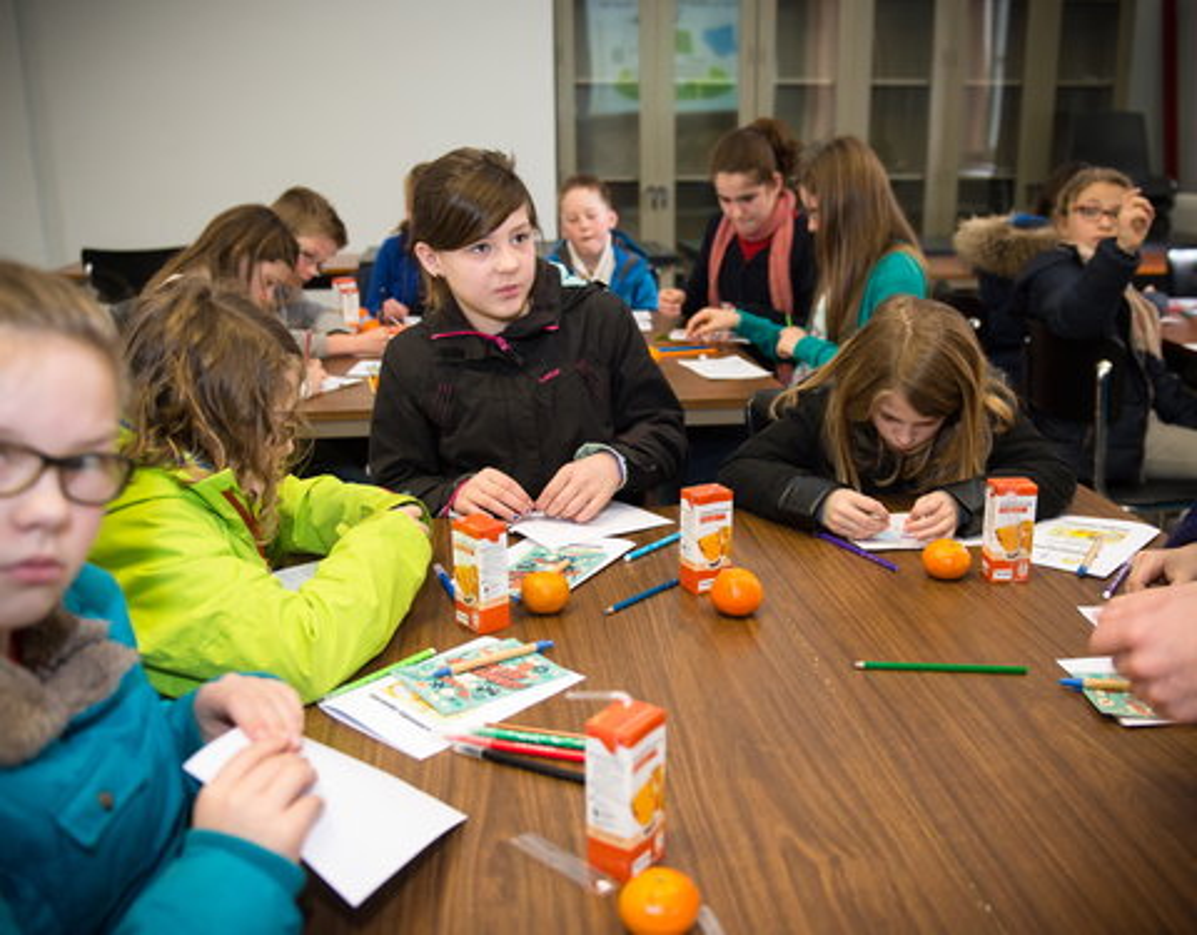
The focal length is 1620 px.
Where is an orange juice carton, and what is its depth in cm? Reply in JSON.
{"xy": [627, 789], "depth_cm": 119.6}
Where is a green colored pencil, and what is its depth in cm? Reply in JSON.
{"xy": [943, 669], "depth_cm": 149.6}
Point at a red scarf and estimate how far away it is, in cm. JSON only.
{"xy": [774, 255], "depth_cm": 351.2}
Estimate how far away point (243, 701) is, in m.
1.313
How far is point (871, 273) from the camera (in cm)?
289.5
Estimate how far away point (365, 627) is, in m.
1.511
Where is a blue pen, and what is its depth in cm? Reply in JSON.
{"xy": [492, 659], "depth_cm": 150.5}
